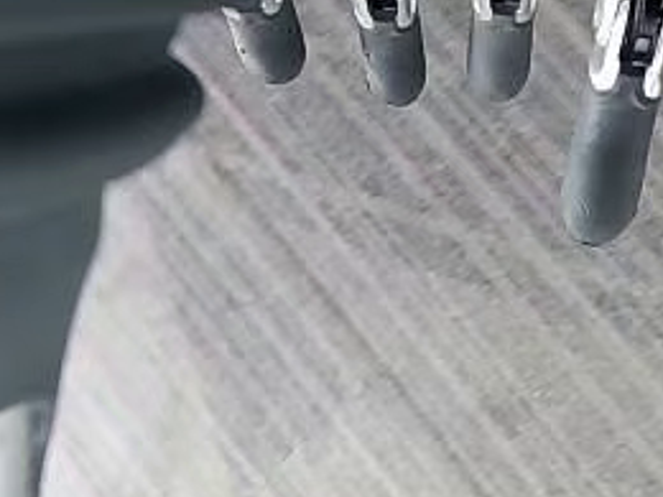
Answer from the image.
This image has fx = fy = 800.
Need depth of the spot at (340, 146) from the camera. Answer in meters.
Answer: 0.765 meters
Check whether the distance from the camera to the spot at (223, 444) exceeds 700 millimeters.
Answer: Yes
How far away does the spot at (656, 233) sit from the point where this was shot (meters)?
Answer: 0.631 meters
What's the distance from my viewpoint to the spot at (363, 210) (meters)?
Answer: 0.770 meters
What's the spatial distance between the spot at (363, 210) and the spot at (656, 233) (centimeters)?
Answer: 27.4 centimeters
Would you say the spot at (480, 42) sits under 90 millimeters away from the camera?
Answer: No
